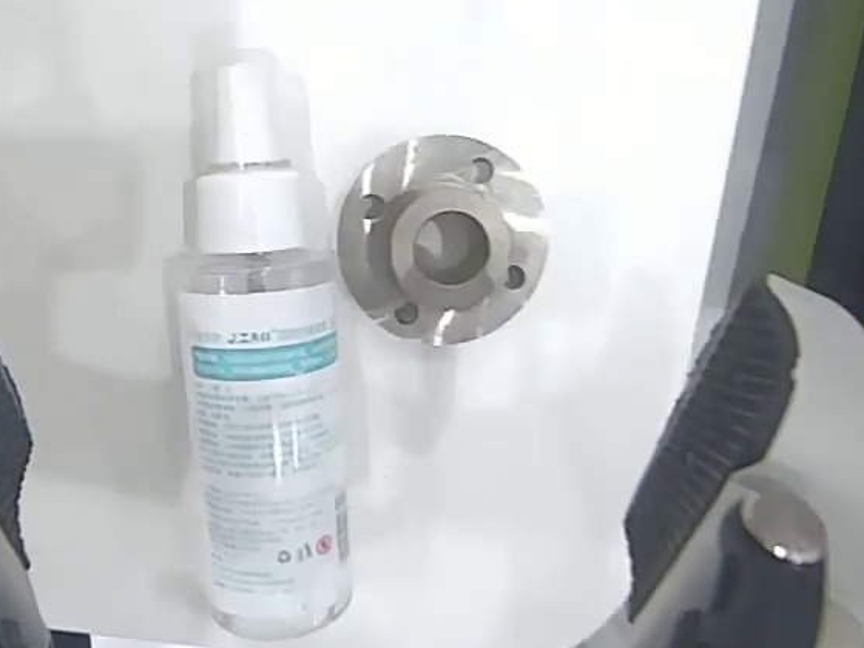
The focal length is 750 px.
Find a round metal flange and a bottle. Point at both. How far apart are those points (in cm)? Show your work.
Round metal flange: pixel (442, 235), depth ≈ 18.7 cm
Bottle: pixel (256, 298), depth ≈ 17.3 cm
Difference across the image ≈ 4.7 cm
Depth difference = 18.7 − 17.3 = 1.4 cm
Total distance = √(difference across the image² + depth difference²) = √(4.7² + 1.4²) = 4.9 cm
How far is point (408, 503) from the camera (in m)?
0.216
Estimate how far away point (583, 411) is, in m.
0.211
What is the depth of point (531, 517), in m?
0.216
